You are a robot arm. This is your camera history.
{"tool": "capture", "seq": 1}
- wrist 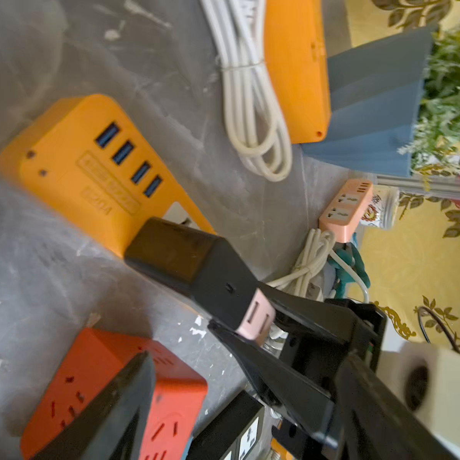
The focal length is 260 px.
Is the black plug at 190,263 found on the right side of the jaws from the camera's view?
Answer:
no
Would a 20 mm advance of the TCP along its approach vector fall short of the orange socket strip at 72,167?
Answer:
yes
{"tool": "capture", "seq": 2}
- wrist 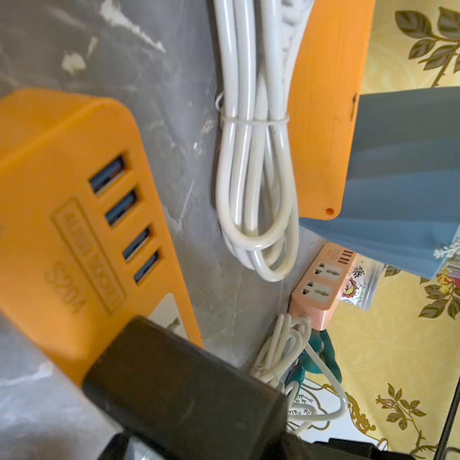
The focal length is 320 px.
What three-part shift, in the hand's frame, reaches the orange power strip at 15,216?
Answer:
36 mm to the left, 69 mm up, 3 mm back
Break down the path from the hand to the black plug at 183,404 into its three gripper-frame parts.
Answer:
4 mm to the left, 22 mm up, 3 mm back
